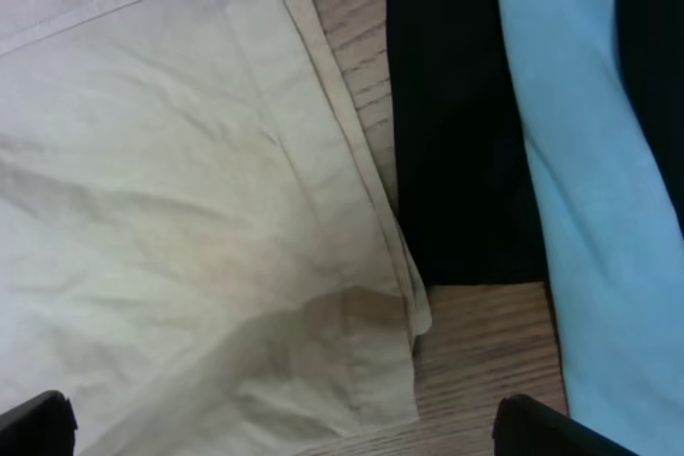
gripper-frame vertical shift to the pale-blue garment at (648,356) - Down: 0.054 m
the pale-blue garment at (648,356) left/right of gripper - Right
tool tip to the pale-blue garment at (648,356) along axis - 0.092 m
